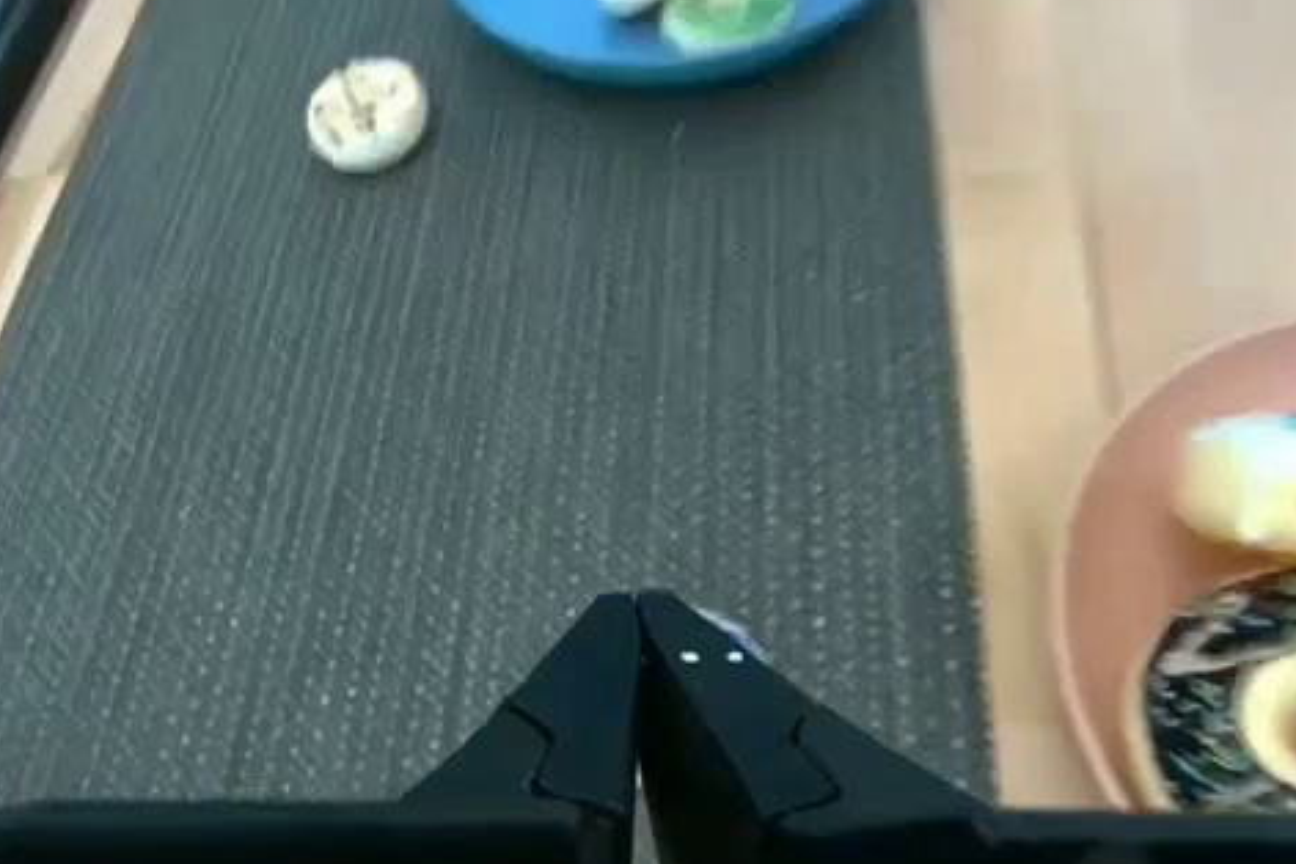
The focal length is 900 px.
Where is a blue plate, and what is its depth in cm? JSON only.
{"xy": [598, 48], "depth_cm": 34.6}
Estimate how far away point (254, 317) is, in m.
0.337
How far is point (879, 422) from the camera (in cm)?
28.0
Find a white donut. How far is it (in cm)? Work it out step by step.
Position in the image: (367, 103)
Endpoints: (306, 115), (427, 115)
Apparent span = 427 - 306 = 121 px
True span ≈ 4.9 cm
Depth = focal length · true span / apparent span = 900 · 4.9 / 121 = 36.4 cm
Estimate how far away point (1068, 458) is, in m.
0.266
